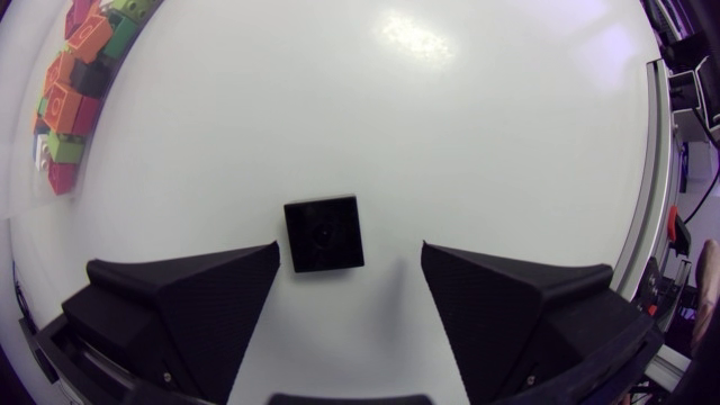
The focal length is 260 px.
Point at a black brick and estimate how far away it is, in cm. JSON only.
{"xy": [324, 234], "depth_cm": 11.0}
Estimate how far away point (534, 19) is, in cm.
12.5
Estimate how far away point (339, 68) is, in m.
0.13
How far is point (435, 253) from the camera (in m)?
0.10
